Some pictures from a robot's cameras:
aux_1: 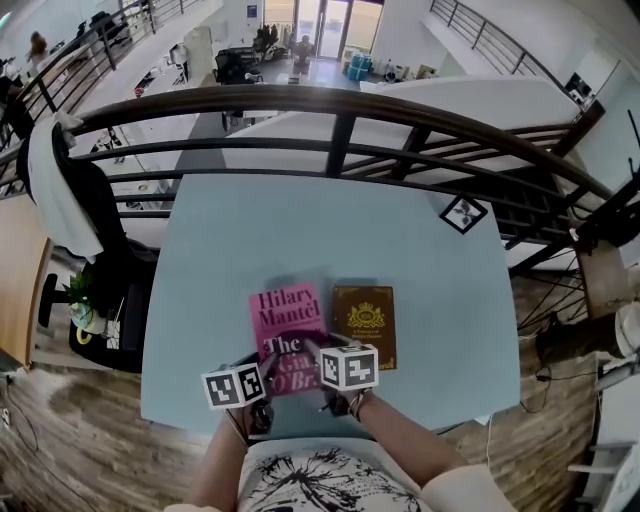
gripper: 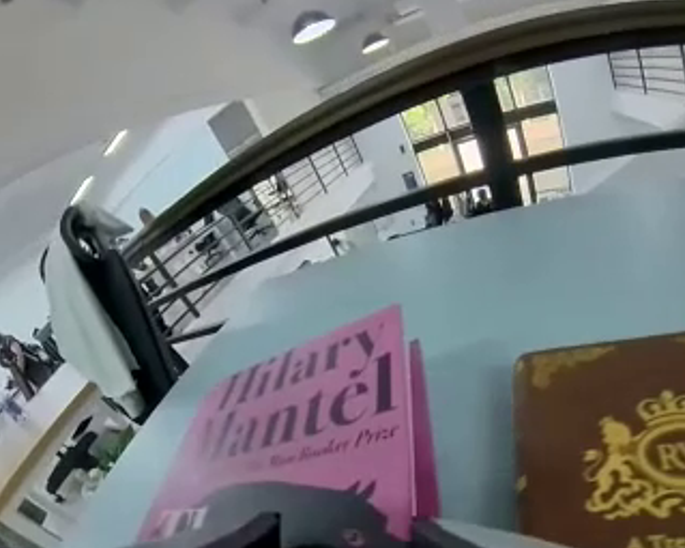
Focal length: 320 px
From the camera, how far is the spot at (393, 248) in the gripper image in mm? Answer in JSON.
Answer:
{"answer_mm": 574}
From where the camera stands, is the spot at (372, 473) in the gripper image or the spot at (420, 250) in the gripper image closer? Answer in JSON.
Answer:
{"answer": "spot at (372, 473) in the gripper image"}
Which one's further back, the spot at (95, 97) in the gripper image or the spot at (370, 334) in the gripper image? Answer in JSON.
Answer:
{"answer": "spot at (95, 97) in the gripper image"}
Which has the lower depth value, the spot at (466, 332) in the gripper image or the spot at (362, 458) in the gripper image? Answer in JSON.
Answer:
{"answer": "spot at (362, 458) in the gripper image"}
